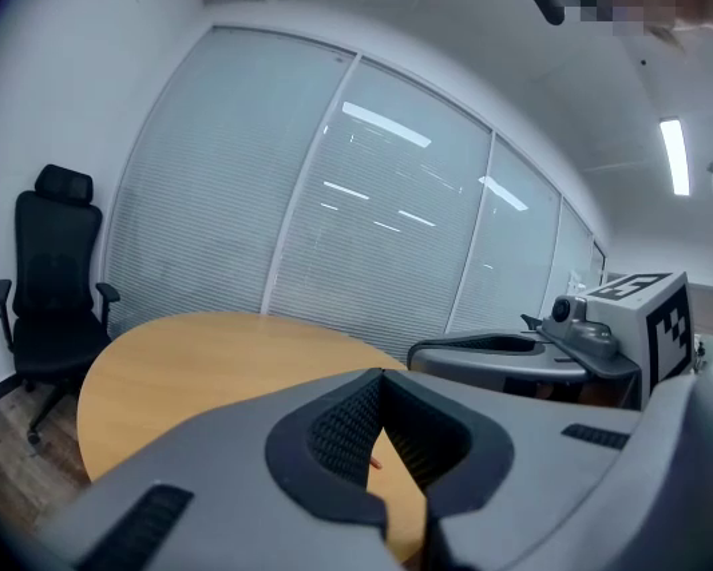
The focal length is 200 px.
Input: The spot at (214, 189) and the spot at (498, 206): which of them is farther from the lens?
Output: The spot at (498, 206).
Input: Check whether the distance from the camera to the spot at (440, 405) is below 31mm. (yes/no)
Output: No.
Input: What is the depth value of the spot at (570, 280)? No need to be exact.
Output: 1521mm.
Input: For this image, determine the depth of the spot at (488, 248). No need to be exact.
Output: 1213mm.
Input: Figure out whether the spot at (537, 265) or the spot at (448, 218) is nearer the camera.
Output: The spot at (448, 218).
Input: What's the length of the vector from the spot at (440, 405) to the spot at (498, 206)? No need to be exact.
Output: 1608mm.
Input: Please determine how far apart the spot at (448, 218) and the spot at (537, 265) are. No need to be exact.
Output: 1055mm.
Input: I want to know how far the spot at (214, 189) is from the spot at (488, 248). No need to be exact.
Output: 1697mm.
